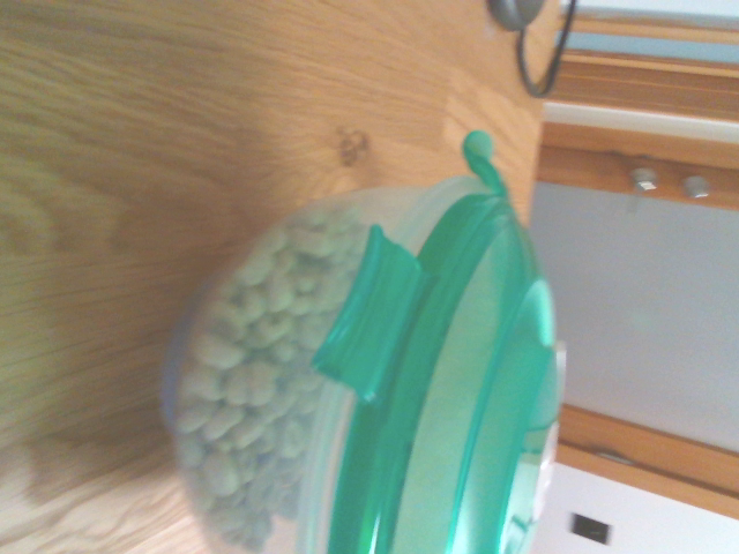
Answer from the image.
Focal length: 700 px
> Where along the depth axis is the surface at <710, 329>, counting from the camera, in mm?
1566 mm
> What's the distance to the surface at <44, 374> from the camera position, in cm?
17.3 cm
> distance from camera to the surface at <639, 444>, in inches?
70.2 in
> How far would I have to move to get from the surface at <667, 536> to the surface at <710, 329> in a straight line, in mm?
600 mm
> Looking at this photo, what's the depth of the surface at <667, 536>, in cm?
180.7 cm
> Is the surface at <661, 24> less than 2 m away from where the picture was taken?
yes
